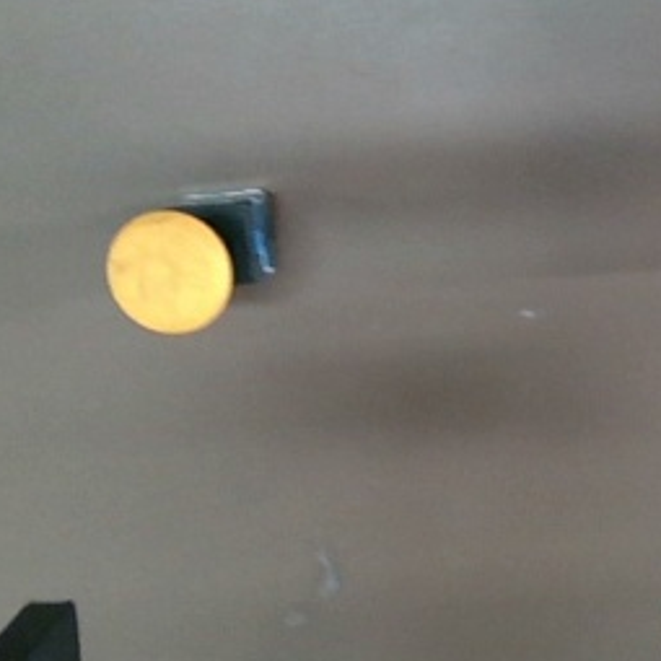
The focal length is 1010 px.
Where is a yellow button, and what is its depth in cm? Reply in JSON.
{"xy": [169, 260], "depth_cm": 30.6}
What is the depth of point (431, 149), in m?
0.382
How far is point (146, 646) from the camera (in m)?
0.430
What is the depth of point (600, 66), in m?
0.376
